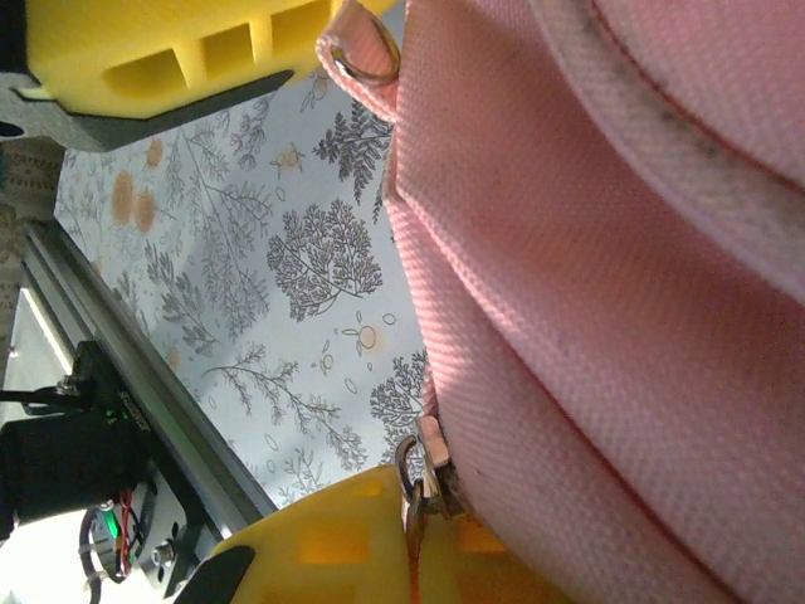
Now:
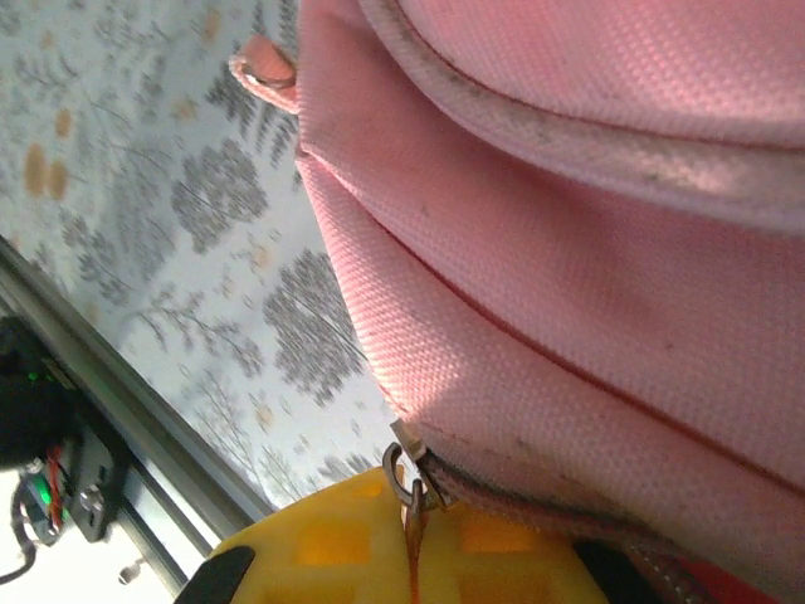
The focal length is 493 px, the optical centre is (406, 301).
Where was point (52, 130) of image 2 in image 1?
[143, 159]
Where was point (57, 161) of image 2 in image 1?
[145, 191]
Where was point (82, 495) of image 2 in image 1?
[153, 550]
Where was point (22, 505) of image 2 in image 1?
[90, 533]
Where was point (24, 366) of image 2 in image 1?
[101, 400]
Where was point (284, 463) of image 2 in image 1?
hidden
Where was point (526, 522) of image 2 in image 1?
on the gripper
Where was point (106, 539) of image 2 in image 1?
[173, 596]
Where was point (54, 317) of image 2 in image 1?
[132, 350]
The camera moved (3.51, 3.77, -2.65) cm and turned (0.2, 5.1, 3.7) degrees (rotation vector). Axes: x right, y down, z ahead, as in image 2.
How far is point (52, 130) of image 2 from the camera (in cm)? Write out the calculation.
In image 1: (143, 159)
Lens distortion: small
Corrected for the turn = (143, 159) rotated by (-0.2, -5.1, -3.7) degrees = (75, 173)
Parallax in y = 173 − 130 = 43 px
Pixels from centre = 173 − 301 = -128 px
Depth = (focal length × move down − pixels from centre × move ahead) ÷ parallax = (493 × 3.77 − (-128) × (-2.65)) ÷ 43 = (1858.61 − 339.2) ÷ 43 = 1519.41 ÷ 43 = 35.3 cm
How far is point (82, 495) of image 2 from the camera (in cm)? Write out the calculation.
In image 1: (153, 550)
Lens distortion: small
Corrected for the turn = (153, 550) rotated by (-0.2, -5.1, -3.7) degrees = (112, 583)
Parallax in y = 583 − 495 = 88 px
Pixels from centre = 583 − 301 = 282 px
Depth = (focal length × move down − pixels from centre × move ahead) ÷ parallax = (493 × 3.77 − 282 × (-2.65)) ÷ 88 = (1858.61 − (-747.3)) ÷ 88 = 2605.91 ÷ 88 = 29.6 cm
